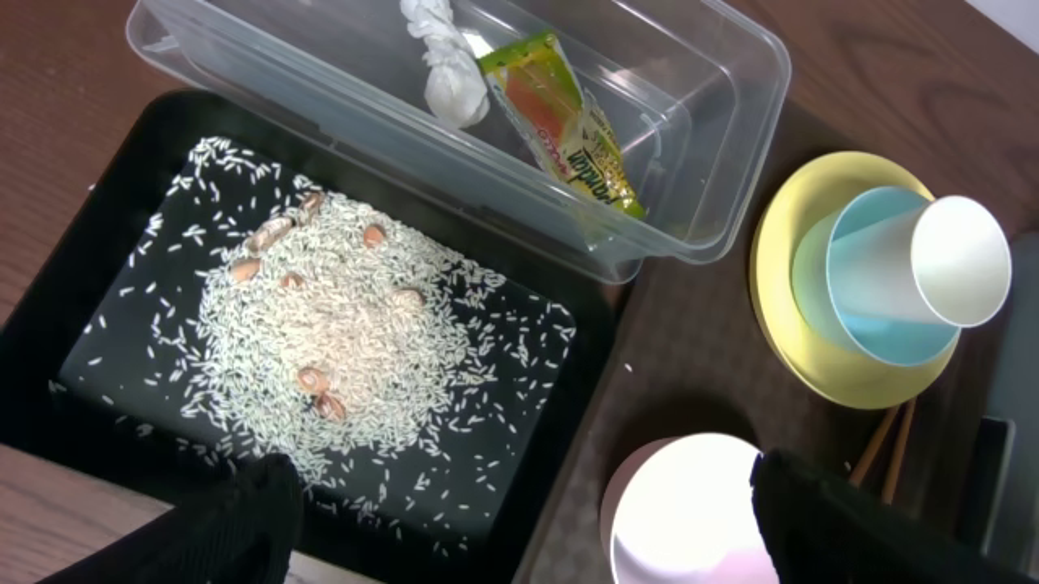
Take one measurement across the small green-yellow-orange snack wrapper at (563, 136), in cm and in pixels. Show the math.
Physical size ≈ 5.1 cm
Opposite edges: (534, 154), (603, 112)
Size in pixels = √((603 − 534)² + (154 − 112)²) = 81 px
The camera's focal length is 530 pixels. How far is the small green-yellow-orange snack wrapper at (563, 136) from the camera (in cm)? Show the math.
Depth = focal length × physical size ÷ size in pixels = 530 × 5.1 ÷ 81 = 33.4 cm
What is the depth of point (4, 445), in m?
0.237
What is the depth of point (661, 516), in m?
0.336
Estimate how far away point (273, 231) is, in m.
0.300
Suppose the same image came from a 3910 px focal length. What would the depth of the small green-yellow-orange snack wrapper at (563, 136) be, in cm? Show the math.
Depth = focal length × physical size ÷ size in pixels = 3910 × 5.1 ÷ 81 = 246.2 cm
